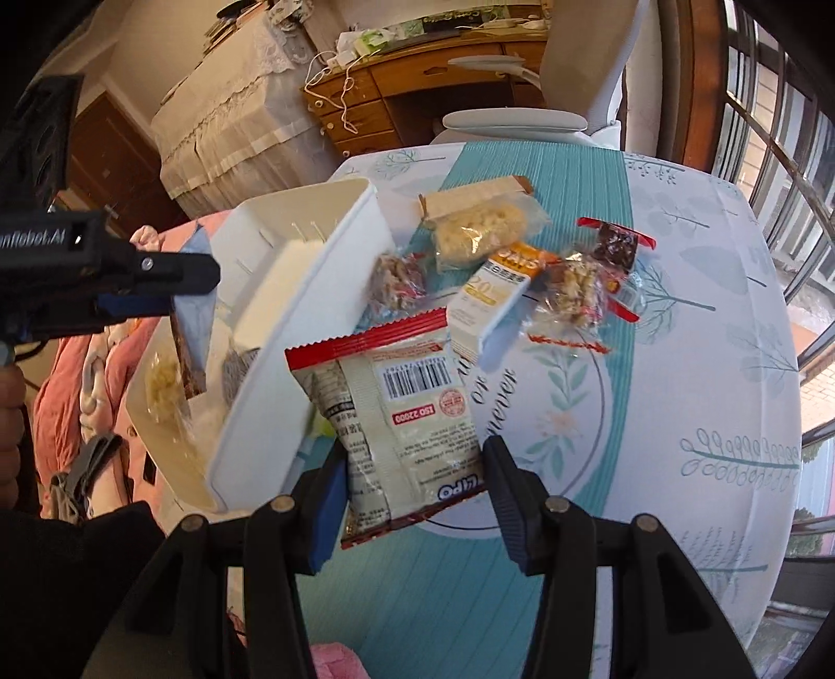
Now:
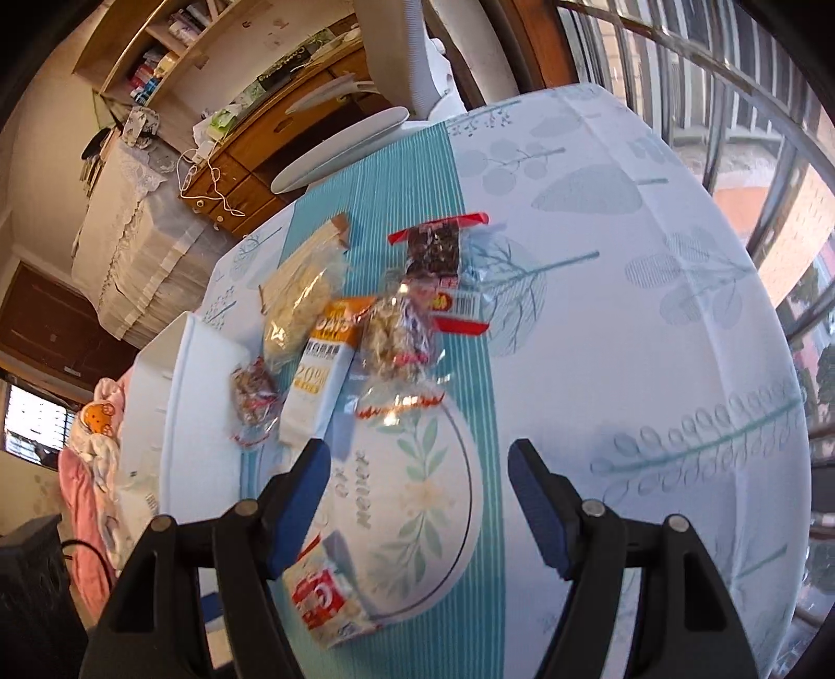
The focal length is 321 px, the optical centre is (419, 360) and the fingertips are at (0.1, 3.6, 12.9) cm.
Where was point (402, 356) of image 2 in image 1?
[587, 308]
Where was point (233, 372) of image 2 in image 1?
[381, 254]
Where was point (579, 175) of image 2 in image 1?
[714, 250]
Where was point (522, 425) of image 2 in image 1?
[646, 397]
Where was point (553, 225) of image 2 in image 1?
[691, 275]
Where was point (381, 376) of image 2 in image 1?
[561, 316]
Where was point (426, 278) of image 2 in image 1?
[606, 263]
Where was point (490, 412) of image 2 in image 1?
[627, 380]
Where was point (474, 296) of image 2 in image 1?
[635, 294]
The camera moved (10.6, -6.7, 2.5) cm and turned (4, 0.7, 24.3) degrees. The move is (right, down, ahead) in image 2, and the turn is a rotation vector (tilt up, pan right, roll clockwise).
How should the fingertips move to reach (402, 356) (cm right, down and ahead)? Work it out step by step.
Match in image 1: (587, 308)
Lens distortion: too large to triangulate
Estimated depth ≈ 18.7 cm
Right of the camera = (x - centre x) · depth / focal length = (402 - 419) · 18.7 / 321 = -1.0 cm
Down from the camera = (y - centre y) · depth / focal length = (356 - 360) · 18.7 / 321 = -0.2 cm
Offset = (right, down, depth) - fingertips = (-1.0, -0.2, 18.7) - (0.1, 3.6, 12.9) = (-1.1, -3.8, 5.8) cm
If I closed now, would that point be between the fingertips? no
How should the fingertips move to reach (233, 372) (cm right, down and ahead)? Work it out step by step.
Match in image 1: (381, 254)
Lens distortion: too large to triangulate
Estimated depth ≈ 27.3 cm
Right of the camera ≈ -18.0 cm
Down from the camera ≈ 1.2 cm
Offset = (right, down, depth) - fingertips = (-18.0, 1.2, 27.3) - (0.1, 3.6, 12.9) = (-18.1, -2.4, 14.4) cm
If I closed now, would that point be between the fingertips? no
